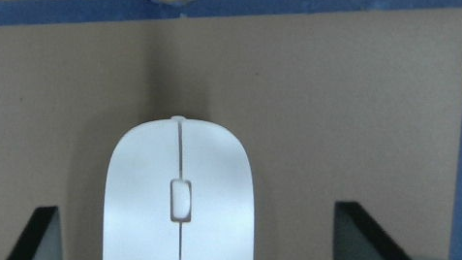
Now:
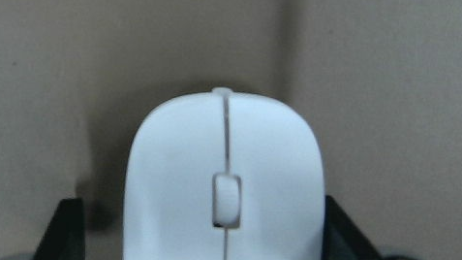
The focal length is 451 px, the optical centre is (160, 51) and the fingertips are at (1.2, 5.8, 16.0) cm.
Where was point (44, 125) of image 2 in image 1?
[42, 147]
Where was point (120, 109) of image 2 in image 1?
[101, 133]
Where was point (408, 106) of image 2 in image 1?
[317, 129]
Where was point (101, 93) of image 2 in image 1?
[87, 121]
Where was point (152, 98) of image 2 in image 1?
[126, 124]
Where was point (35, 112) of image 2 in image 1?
[35, 137]
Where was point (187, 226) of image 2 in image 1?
[151, 221]
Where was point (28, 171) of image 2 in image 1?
[28, 184]
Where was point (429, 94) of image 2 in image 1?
[332, 120]
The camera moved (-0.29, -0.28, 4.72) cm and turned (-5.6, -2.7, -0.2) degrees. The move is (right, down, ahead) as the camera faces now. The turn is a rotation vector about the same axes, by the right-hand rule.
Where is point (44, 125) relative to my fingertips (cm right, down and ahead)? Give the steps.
Match in image 1: (42, 147)
Lens distortion: small
Without the rotation = (42, 147) rotated by (5.6, 2.7, 0.2) degrees = (66, 101)
Disparity in y = 101 - 125 = -24 px
Pixels from centre = 101 - 51 = 50 px
Depth = (focal length * move down - pixels from centre * move ahead) / disparity = (451 * (-0.28) - 50 * 4.72) / (-24) = (-126.28 - 236) / (-24) = -362.28 / (-24) = 15.1 cm
Right of the camera = (x - centre x) * depth / focal length = (44 - 160) * 15.1 / 451 = -3.9 cm
Down from the camera = (y - centre y) * depth / focal length = (125 - 51) * 15.1 / 451 = 2.5 cm
Offset = (right, down, depth) - fingertips = (-3.9, 2.5, 15.1) - (1.2, 5.8, 16.0) = (-5.1, -3.3, -0.9) cm
Between the fingers? no
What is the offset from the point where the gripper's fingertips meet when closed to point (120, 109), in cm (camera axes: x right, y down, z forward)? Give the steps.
Match in image 1: (101, 133)
Lens distortion: small
Without the rotation = (101, 133) rotated by (5.6, 2.7, 0.2) degrees = (123, 88)
Disparity in y = 88 - 109 = -21 px
Pixels from centre = 88 - 51 = 37 px
Depth = (focal length * move down - pixels from centre * move ahead) / disparity = (451 * (-0.28) - 37 * 4.72) / (-21) = (-126.28 - 174.64) / (-21) = -300.92 / (-21) = 14.3 cm
Right of the camera = (x - centre x) * depth / focal length = (120 - 160) * 14.3 / 451 = -1.3 cm
Down from the camera = (y - centre y) * depth / focal length = (109 - 51) * 14.3 / 451 = 1.8 cm
Offset = (right, down, depth) - fingertips = (-1.3, 1.8, 14.3) - (1.2, 5.8, 16.0) = (-2.5, -4.0, -1.7) cm
Between the fingers? no
